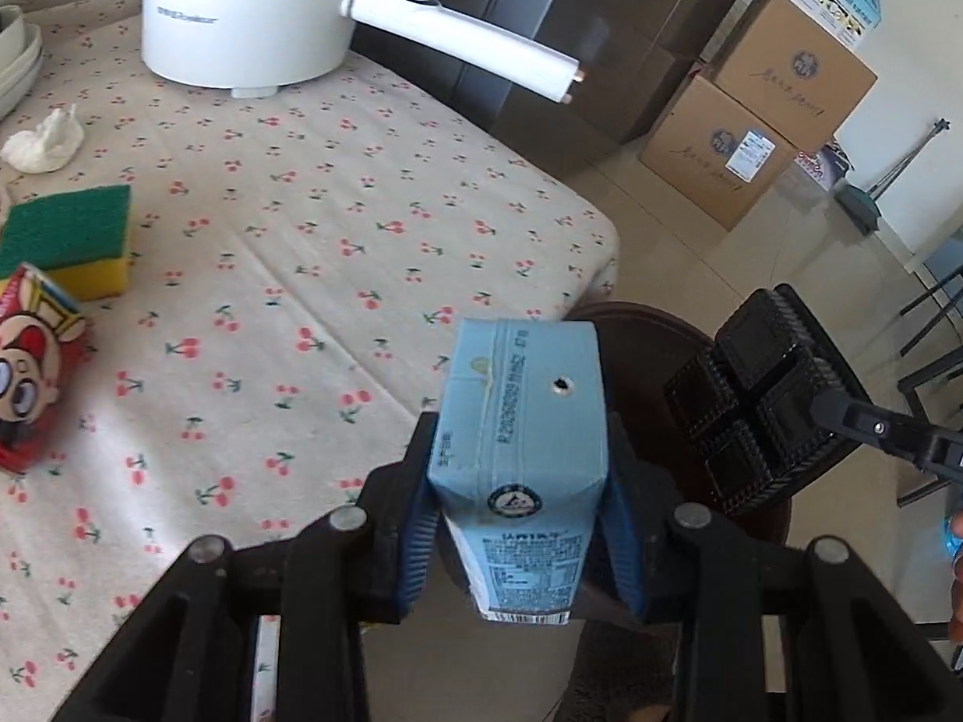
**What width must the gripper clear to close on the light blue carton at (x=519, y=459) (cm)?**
3.7 cm

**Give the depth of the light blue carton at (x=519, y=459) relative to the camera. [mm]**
97 mm

